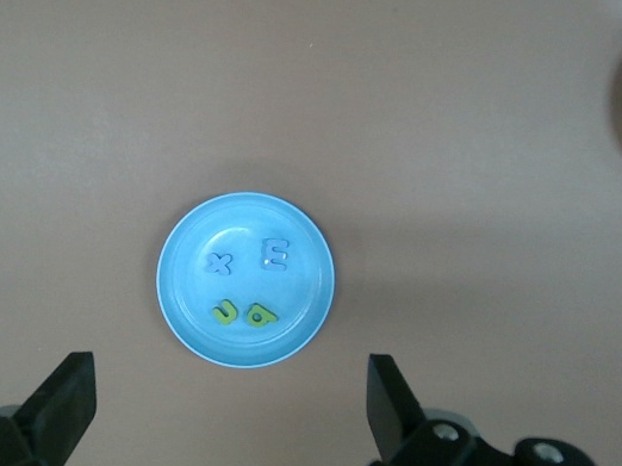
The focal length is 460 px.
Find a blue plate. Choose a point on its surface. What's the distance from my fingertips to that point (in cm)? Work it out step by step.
Where the fingertips would meet: at (231, 379), depth ≈ 16.4 cm
Blue plate: at (244, 283), depth ≈ 54.1 cm
Forward = object depth − fingertip depth = 54.1 − 16.4 = 37.7 cm
Right of the fingertips ≈ -0.7 cm
Down from the fingertips ≈ 2.9 cm
Total distance = √(forward² + right² + down²) = √(37.7² + (-0.7)² + 2.9²) = 37.8 cm
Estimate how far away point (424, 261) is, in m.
0.557
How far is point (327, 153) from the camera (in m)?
0.546
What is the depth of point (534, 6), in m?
0.550
